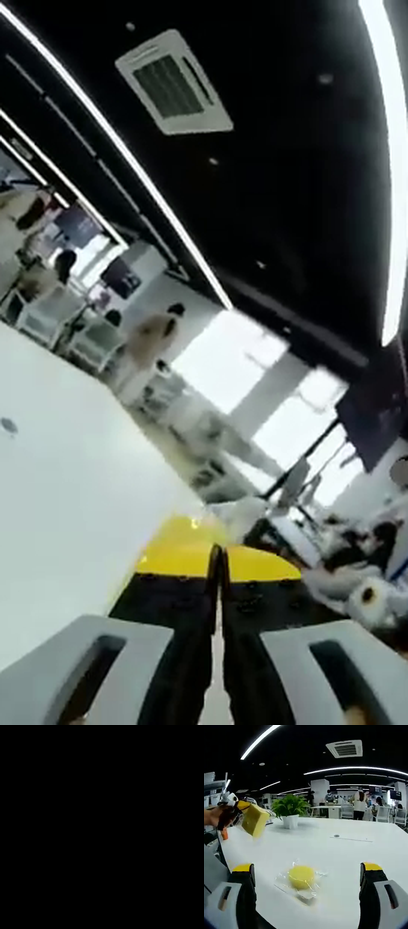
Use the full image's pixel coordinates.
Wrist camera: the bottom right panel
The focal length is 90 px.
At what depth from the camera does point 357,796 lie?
2217 mm

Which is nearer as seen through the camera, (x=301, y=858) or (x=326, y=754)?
(x=301, y=858)

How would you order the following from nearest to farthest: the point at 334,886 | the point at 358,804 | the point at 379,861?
the point at 334,886 < the point at 379,861 < the point at 358,804

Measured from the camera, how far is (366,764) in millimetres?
2407

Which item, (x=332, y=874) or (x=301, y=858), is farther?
(x=301, y=858)

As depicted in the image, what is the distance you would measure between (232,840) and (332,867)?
2.762 ft

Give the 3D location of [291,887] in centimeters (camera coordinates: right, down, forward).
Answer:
(-4.6, 18.8, 23.1)

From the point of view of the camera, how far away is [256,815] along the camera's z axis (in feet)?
0.740

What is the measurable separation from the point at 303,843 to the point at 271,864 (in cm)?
24.8

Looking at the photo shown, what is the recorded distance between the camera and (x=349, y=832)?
0.629 m

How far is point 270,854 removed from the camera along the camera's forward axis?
1.397ft

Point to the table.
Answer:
(382, 857)

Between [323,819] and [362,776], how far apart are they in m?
5.150

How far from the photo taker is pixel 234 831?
3.009 feet

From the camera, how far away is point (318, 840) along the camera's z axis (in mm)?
549

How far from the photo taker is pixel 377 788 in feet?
7.129

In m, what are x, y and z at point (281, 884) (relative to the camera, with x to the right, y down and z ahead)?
(-0.079, 0.188, 0.241)

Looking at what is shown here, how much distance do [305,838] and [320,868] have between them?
0.303 meters
